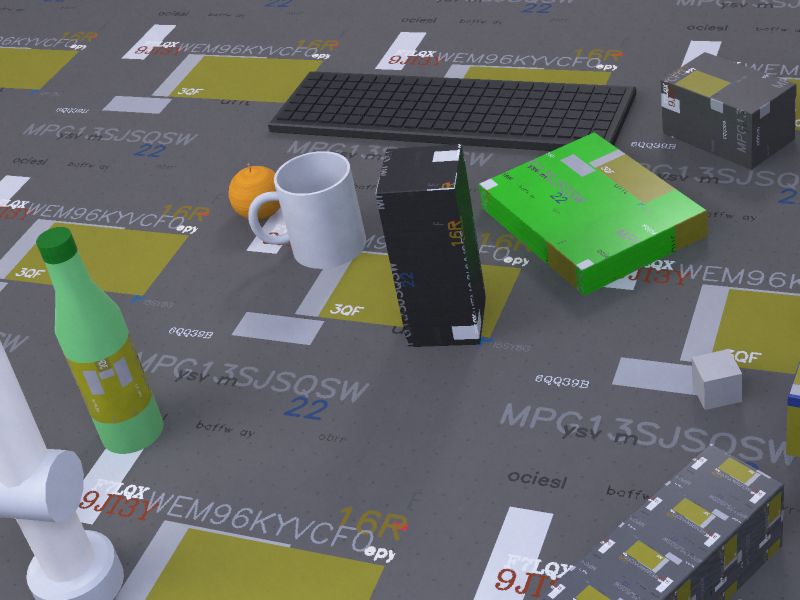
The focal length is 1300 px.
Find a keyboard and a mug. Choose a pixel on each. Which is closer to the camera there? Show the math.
Keyboard: at (453, 110), depth ≈ 156.6 cm
Mug: at (316, 215), depth ≈ 134.6 cm
Depths: 134.6 < 156.6
Closer: mug
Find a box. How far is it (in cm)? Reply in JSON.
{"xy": [593, 212], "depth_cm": 133.4}
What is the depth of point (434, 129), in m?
1.54
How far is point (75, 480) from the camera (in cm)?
102.2
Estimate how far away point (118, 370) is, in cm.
116.0
